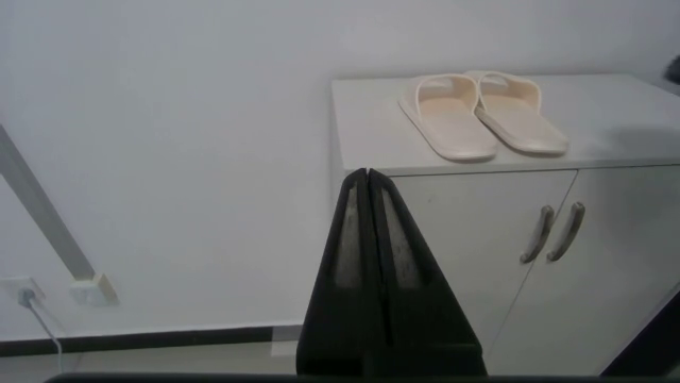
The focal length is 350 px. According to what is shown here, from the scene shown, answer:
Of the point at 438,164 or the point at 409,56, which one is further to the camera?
the point at 409,56

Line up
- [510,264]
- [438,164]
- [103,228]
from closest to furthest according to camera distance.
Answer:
[438,164] → [510,264] → [103,228]

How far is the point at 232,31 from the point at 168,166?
0.728ft

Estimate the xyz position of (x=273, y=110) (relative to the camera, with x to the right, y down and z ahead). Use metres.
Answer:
(-0.092, -0.122, 0.481)

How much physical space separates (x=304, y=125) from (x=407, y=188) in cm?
25.0

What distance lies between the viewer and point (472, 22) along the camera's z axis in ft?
1.460

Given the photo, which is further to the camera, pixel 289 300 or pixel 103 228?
pixel 289 300

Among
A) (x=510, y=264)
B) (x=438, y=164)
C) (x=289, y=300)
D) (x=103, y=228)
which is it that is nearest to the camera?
(x=438, y=164)

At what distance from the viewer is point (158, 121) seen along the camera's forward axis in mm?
474

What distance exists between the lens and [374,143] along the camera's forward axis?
310 mm

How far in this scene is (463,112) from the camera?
0.342 metres

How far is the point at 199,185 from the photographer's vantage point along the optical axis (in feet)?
1.764

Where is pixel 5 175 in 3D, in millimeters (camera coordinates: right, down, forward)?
(-478, -32, 487)

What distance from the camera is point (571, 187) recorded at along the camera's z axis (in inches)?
12.46

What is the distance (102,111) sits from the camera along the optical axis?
1.506ft

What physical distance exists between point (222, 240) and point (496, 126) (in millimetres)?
476

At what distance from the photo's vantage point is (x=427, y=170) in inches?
11.21

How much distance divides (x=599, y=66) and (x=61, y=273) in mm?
957

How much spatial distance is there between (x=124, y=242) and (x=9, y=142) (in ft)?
0.700

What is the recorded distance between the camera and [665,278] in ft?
1.348

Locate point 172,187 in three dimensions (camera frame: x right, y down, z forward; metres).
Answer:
(-0.260, -0.015, 0.536)

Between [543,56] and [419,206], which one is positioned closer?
[419,206]

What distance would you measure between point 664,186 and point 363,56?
0.356 m
